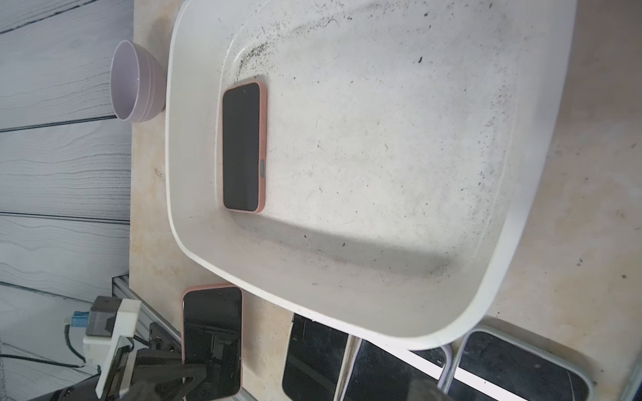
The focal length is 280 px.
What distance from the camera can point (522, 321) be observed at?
0.225m

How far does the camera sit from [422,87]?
0.833 feet

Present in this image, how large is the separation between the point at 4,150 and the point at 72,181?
0.391 feet

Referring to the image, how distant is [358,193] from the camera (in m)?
0.288

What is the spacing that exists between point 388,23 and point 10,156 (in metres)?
0.727

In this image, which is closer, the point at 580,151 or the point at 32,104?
the point at 580,151

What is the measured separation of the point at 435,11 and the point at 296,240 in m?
0.233

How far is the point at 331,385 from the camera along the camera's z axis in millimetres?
311

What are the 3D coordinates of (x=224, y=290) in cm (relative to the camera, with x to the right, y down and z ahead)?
(-12.5, 11.0, 34.8)

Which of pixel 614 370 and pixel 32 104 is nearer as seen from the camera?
pixel 614 370

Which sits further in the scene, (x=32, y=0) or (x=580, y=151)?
(x=32, y=0)

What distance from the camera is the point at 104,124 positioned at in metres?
0.592

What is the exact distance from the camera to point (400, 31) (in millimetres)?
262

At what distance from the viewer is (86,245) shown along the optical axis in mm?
605

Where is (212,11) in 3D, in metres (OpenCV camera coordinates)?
(-0.121, -0.194, 0.315)

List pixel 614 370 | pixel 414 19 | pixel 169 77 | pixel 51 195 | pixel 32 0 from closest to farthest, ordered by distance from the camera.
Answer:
pixel 614 370
pixel 414 19
pixel 169 77
pixel 32 0
pixel 51 195

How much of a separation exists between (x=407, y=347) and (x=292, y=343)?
0.191 m

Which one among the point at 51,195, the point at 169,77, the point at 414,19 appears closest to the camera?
the point at 414,19

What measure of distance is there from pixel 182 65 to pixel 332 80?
18.3 cm

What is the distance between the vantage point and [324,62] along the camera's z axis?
30.3cm

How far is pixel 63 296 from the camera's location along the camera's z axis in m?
0.586

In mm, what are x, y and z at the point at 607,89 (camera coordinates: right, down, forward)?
(171, -62, 200)

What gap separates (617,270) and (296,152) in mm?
264
